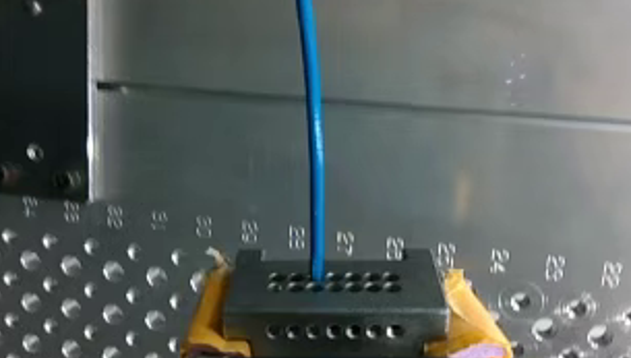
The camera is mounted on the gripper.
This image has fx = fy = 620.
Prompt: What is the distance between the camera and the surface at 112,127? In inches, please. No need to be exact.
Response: 10

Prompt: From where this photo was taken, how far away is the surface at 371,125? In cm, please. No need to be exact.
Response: 24

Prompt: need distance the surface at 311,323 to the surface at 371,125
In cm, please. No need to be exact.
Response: 14

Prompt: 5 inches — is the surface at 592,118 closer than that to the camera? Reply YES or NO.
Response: NO

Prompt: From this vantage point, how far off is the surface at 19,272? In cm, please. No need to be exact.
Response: 28

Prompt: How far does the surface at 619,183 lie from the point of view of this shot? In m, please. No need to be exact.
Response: 0.22

